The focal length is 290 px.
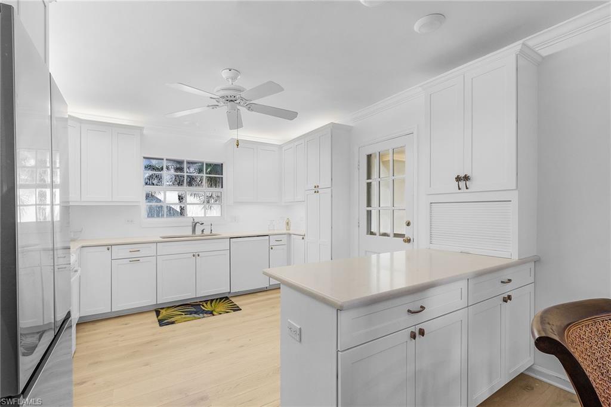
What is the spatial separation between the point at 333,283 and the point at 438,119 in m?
1.87

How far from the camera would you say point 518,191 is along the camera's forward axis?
2096 mm

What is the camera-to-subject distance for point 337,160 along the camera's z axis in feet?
13.2

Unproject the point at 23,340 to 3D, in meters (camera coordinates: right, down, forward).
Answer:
(-0.87, 0.42, 0.90)

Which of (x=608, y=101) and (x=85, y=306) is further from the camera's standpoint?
(x=85, y=306)

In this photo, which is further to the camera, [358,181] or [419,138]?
[358,181]

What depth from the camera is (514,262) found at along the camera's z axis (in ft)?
6.70

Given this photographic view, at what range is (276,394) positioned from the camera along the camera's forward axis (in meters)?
2.11

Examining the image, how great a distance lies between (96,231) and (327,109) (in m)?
3.62

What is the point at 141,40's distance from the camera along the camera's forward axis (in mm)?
2234

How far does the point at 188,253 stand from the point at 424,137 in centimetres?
336

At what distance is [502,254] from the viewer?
7.19 feet

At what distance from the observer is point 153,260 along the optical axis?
12.7 ft

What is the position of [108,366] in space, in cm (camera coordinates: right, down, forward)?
(-168, 139, 250)

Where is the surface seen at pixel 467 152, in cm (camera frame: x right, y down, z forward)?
(131, -41, 235)

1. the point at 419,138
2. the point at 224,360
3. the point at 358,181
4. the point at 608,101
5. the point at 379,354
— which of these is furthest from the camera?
the point at 358,181

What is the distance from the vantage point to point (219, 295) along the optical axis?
4.38m

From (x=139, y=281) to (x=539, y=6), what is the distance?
15.5ft

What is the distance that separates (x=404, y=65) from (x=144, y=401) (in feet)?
11.1

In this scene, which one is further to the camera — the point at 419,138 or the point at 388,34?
the point at 419,138

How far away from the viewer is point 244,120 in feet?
14.4

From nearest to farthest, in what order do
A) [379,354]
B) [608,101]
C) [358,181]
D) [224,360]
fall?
[379,354] < [608,101] < [224,360] < [358,181]

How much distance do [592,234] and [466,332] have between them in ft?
3.87
